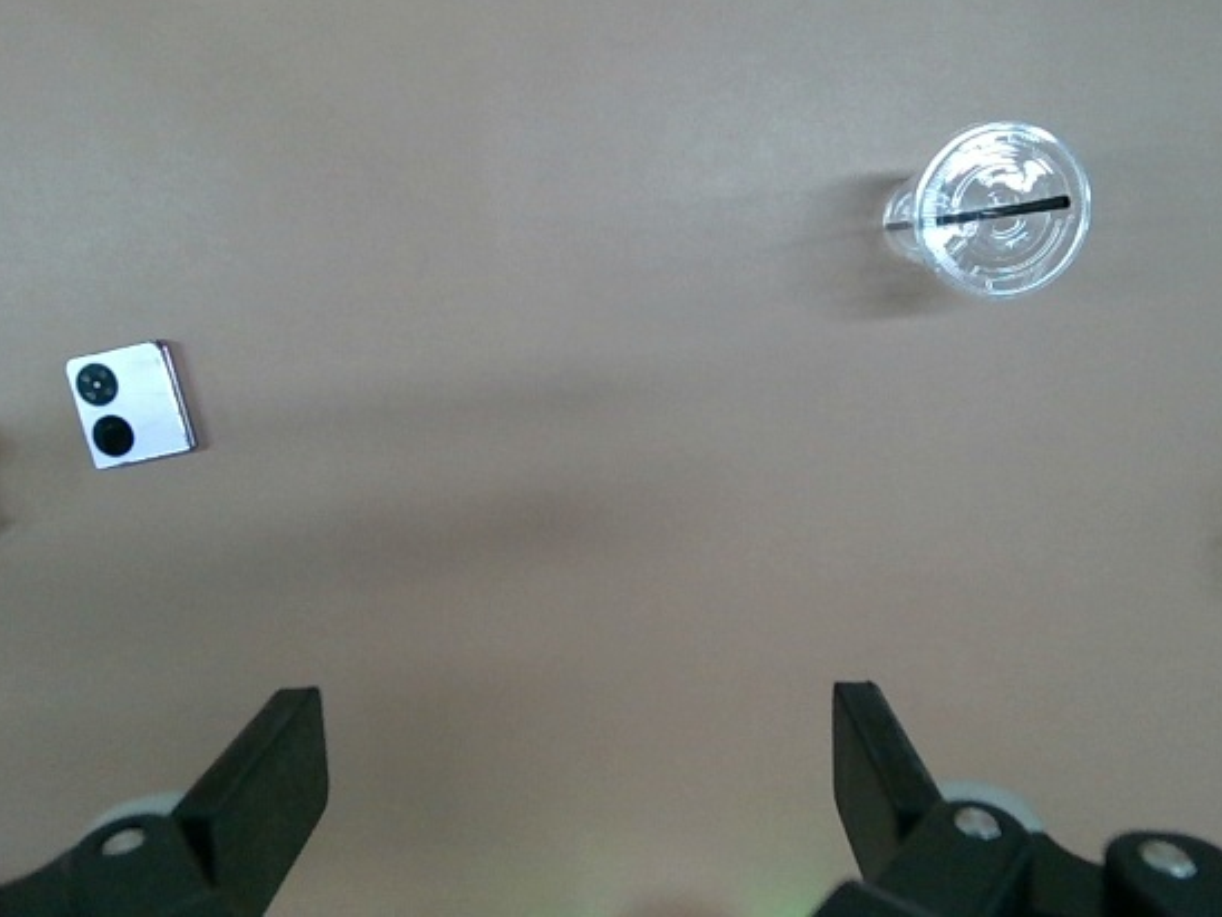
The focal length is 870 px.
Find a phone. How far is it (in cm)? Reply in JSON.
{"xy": [128, 393], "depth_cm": 63.9}
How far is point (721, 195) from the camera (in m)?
0.619
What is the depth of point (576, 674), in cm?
68.0
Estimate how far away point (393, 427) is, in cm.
65.3
